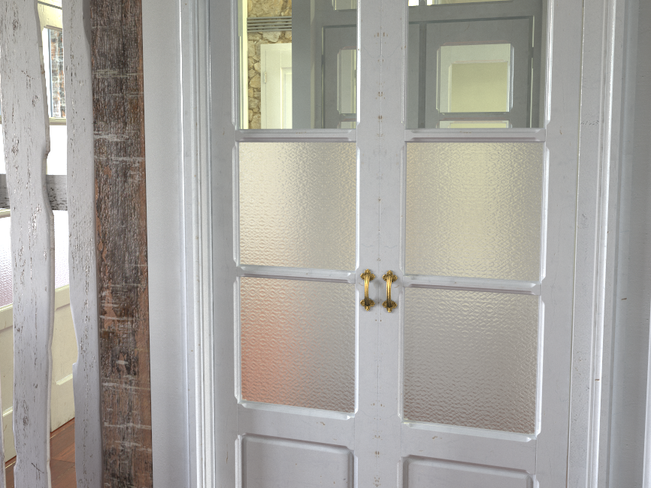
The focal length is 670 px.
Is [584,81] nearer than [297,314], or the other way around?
[584,81]

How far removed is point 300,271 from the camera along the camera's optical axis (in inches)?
78.3

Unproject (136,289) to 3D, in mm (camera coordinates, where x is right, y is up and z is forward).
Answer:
(-591, -141, 2083)

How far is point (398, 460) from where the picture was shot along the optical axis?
199 centimetres

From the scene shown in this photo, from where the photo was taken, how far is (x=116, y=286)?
2.10 meters

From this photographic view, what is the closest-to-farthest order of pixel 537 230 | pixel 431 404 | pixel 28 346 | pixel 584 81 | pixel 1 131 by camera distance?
pixel 584 81 < pixel 537 230 < pixel 431 404 < pixel 28 346 < pixel 1 131

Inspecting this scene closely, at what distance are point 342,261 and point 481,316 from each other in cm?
42

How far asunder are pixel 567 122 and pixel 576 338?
570 mm

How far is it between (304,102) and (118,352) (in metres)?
0.99

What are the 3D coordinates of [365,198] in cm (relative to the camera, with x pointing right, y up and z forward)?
(11, 13, 189)

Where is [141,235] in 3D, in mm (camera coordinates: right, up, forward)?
(-569, 27, 2049)

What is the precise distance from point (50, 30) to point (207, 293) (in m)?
2.00

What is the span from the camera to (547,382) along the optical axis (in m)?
1.84

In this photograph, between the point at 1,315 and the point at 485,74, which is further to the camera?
the point at 1,315

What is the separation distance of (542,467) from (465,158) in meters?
0.87

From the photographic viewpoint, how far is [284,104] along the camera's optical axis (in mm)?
1927

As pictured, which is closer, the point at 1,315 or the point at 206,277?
the point at 206,277

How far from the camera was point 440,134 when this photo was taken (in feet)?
5.94

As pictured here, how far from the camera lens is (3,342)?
3107 mm

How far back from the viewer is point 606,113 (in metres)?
1.64

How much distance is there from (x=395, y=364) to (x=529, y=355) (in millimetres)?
371

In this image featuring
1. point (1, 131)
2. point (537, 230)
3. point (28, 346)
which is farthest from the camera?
point (1, 131)

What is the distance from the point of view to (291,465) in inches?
82.6
